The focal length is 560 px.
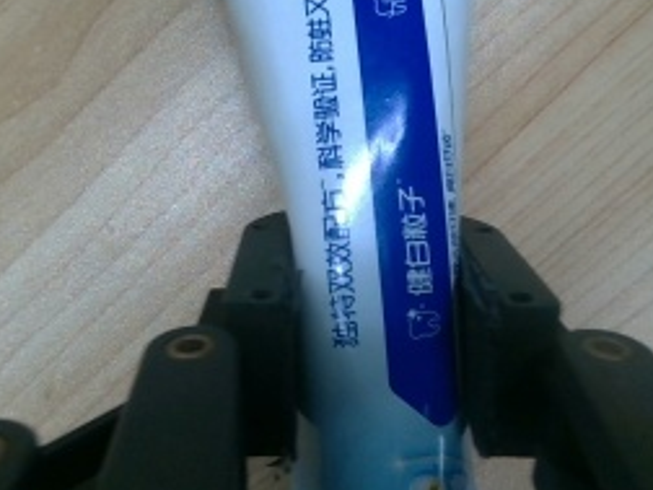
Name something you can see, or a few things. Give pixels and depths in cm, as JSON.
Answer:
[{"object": "white-and-blue toothpaste tube", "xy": [366, 154], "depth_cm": 8.3}]

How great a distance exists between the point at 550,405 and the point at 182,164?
0.082m

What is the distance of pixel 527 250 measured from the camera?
11.9 centimetres

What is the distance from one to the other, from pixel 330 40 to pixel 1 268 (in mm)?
81

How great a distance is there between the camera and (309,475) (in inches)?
3.39

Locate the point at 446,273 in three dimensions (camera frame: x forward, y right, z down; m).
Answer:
(0.085, 0.018, 0.004)

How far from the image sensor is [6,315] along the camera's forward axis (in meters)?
0.113

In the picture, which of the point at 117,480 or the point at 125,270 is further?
the point at 125,270

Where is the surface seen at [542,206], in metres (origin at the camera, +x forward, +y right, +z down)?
(0.120, 0.046, -0.008)

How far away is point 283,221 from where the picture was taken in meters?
0.111

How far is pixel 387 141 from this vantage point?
0.083 m

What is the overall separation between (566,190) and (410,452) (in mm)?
69

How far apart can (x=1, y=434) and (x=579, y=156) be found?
115 mm

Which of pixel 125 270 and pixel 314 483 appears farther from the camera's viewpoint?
pixel 125 270

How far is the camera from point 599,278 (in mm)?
120

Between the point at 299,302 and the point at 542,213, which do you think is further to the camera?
the point at 542,213

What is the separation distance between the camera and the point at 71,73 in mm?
115

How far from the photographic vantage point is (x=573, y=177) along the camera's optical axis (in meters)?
0.120
